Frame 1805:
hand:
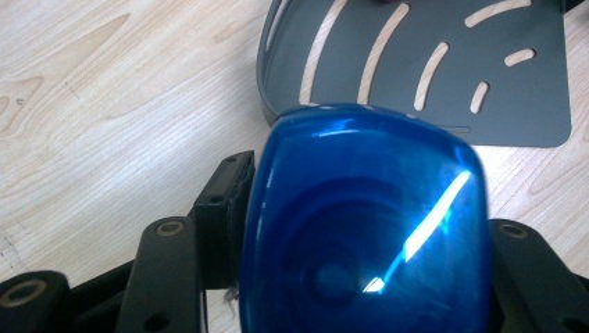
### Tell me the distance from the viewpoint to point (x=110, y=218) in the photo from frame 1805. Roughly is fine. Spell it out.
Twenty centimetres.

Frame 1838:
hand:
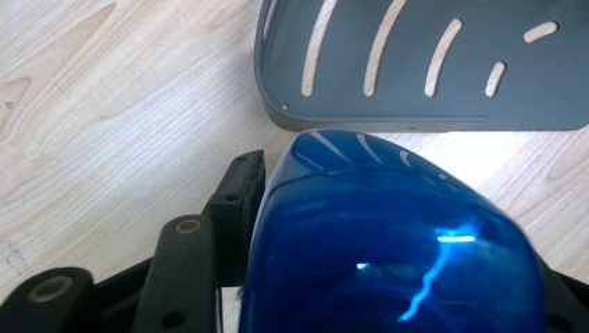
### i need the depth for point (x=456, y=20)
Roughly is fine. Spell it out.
Twenty centimetres.

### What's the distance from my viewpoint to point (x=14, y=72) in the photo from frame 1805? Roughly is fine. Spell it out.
Twenty centimetres.

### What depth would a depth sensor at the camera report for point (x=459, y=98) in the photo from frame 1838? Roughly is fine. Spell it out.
Twenty centimetres.

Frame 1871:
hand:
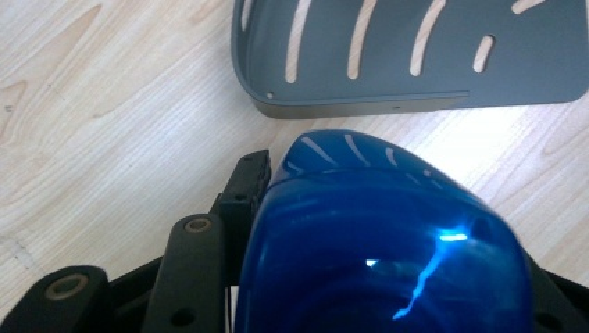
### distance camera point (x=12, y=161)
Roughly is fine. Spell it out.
Twenty centimetres.

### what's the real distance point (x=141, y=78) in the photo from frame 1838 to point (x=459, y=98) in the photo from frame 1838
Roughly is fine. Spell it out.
Twenty-one centimetres.

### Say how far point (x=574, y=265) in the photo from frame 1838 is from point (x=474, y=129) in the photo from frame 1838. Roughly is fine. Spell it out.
Eleven centimetres.

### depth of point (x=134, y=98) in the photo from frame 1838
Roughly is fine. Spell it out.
Nineteen centimetres.

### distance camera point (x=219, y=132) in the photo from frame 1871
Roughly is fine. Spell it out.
Twenty centimetres.

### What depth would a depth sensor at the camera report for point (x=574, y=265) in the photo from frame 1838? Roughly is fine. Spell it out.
Twenty centimetres.

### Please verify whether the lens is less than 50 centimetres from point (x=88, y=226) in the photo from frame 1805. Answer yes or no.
Yes.

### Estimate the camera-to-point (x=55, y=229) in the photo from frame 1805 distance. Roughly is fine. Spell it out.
Nineteen centimetres.

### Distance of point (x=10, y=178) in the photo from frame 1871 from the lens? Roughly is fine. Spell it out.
Twenty centimetres.

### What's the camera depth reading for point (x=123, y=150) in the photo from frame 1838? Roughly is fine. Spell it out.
Nineteen centimetres.

